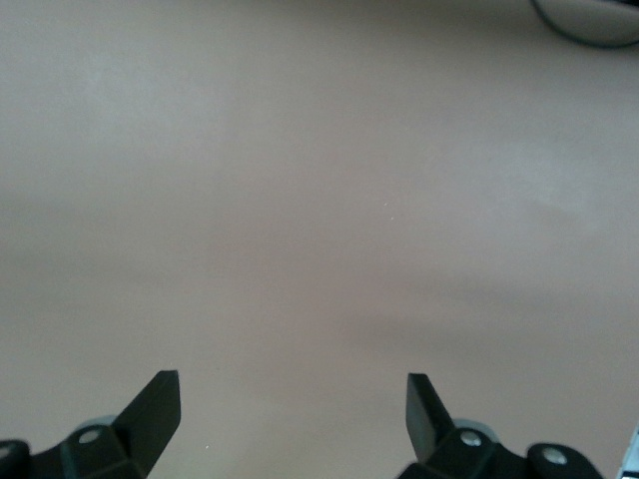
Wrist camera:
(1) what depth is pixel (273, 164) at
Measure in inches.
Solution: 22
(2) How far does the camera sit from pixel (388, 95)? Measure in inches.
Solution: 22
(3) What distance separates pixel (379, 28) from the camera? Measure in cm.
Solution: 53
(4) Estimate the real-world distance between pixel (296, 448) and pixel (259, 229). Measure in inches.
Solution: 15
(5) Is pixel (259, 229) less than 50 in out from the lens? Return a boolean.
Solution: true
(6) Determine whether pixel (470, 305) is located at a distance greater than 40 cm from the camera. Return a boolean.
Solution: true
